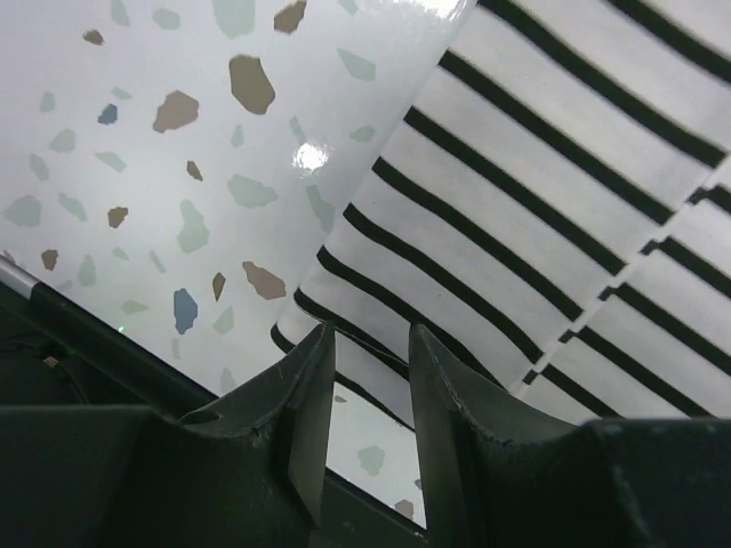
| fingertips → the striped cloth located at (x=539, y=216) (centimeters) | 6.8 |
